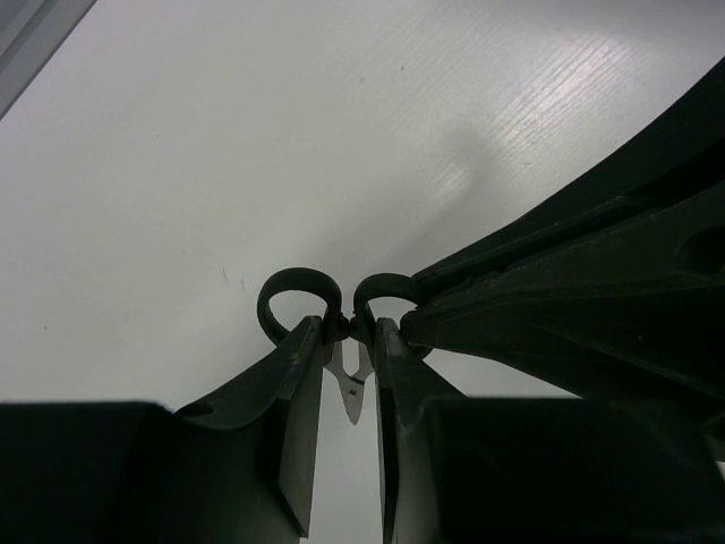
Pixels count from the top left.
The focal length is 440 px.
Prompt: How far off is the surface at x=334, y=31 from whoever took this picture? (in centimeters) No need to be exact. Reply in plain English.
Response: About 31 cm.

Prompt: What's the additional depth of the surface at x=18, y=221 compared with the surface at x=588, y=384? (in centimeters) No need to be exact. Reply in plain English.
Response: By about 25 cm.

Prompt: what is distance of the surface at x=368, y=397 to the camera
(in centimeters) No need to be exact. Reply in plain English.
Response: That's 35 cm.

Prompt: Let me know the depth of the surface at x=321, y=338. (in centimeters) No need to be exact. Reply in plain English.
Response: The depth is 14 cm.

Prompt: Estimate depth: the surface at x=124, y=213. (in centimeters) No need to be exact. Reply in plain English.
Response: Approximately 35 cm.

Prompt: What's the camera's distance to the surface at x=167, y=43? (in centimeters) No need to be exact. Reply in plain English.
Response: The camera is 32 cm from the surface at x=167, y=43.

